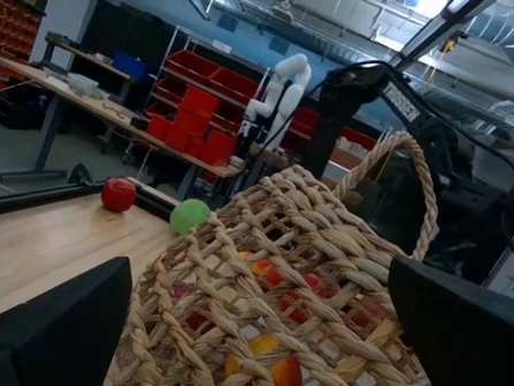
wrist cam up-down from the tool axis to the basket at pixel column 208, row 301: down 1.8 in
fingertip-to-basket at pixel column 208, row 301 lateral offset: left 0.9 in
